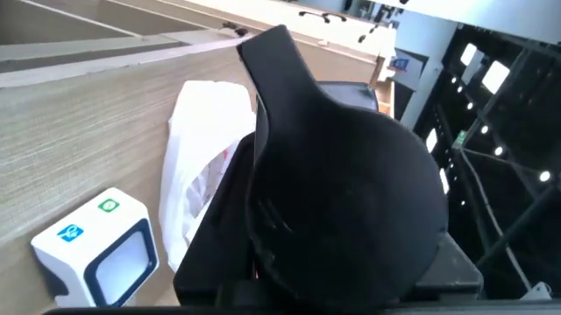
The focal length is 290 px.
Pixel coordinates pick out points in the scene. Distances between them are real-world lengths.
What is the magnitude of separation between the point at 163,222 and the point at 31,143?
0.22 m

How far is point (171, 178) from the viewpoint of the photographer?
1.302 feet

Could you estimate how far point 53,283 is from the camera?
298 millimetres

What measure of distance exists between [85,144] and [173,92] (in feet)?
0.45

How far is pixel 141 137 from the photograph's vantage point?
0.36 meters

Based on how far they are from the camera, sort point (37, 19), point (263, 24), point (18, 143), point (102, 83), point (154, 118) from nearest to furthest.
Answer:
point (18, 143) < point (102, 83) < point (154, 118) < point (37, 19) < point (263, 24)

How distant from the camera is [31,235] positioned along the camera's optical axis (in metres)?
0.27

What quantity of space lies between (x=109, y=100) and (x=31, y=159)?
88mm

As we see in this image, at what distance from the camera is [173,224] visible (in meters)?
0.41

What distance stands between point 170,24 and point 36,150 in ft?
2.23

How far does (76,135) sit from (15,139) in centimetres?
5.1

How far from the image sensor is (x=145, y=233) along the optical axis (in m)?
0.33

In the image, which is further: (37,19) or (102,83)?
(37,19)

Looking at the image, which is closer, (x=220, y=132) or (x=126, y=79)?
(x=126, y=79)

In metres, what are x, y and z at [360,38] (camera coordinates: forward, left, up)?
(0.806, -0.225, 0.328)

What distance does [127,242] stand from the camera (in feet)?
1.01

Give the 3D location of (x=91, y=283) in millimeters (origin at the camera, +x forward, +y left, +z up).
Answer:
(283, 189, -130)

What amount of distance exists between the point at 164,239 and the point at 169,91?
0.23 m

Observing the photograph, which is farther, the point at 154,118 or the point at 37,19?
the point at 37,19

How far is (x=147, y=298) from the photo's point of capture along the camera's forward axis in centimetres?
54.9

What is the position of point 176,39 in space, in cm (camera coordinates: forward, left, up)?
(47.5, 17.3, 19.1)

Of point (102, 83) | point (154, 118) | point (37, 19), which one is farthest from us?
point (37, 19)

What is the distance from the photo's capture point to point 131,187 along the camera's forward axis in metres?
0.38
